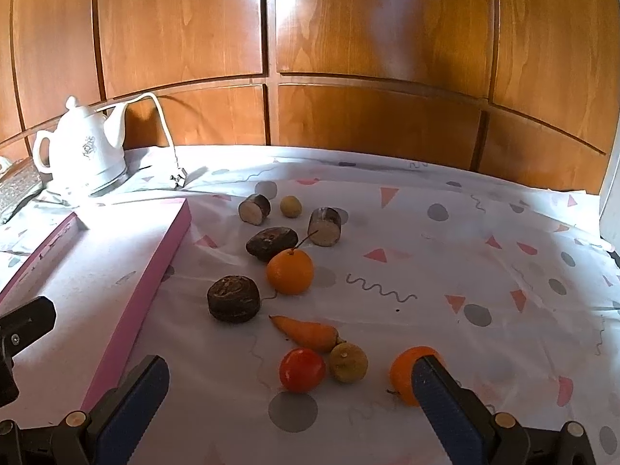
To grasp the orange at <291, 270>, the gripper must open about 0.039 m.
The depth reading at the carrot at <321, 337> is 0.202 m.
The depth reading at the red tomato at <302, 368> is 0.175 m.
